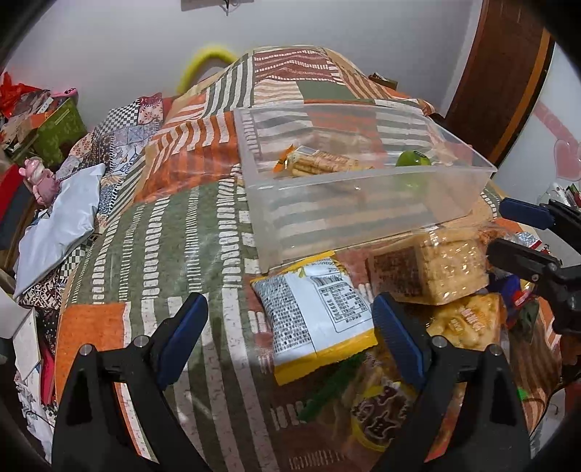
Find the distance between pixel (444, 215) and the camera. 192 mm.
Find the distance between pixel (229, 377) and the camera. 120 mm.
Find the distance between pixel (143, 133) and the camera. 611 mm.
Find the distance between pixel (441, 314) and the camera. 99 mm.
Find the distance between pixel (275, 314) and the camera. 114 mm.
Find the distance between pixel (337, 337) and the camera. 103 mm.
